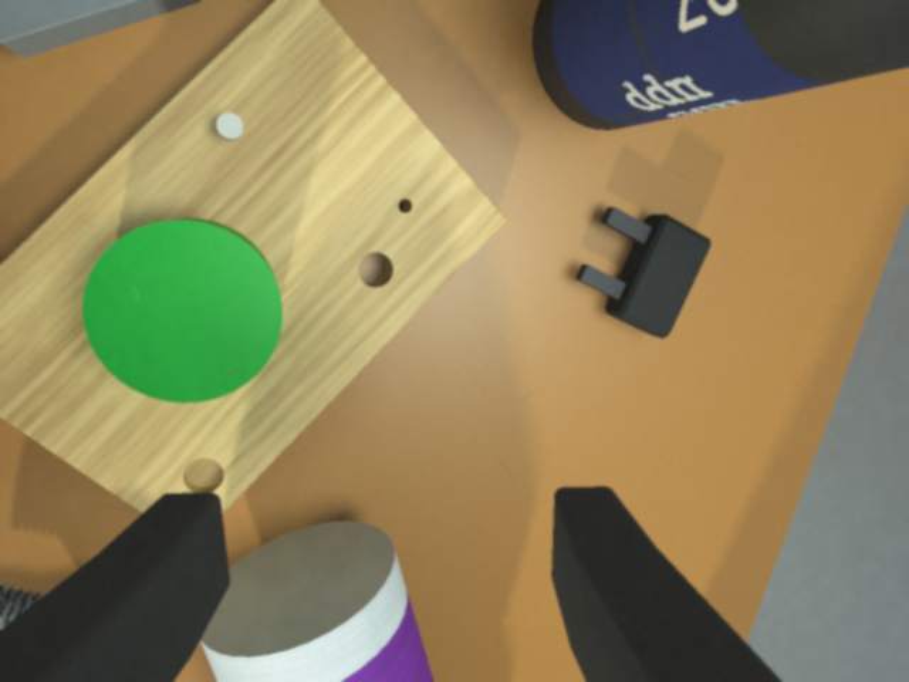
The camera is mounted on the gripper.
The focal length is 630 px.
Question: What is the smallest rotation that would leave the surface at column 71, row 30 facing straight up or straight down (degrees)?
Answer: 90

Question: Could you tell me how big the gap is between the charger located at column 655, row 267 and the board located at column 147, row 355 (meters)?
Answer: 0.04

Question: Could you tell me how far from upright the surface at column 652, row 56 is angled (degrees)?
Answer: 0

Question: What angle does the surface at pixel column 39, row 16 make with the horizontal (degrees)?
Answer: 0

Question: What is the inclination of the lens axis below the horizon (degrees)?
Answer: 69

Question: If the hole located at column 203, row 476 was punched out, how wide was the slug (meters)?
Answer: 0.01

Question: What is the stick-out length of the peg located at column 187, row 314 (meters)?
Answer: 0.03

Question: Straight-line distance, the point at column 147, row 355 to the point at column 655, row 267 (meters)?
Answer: 0.17

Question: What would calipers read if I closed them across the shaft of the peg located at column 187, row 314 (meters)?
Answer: 0.05

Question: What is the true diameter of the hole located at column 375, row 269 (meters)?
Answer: 0.01

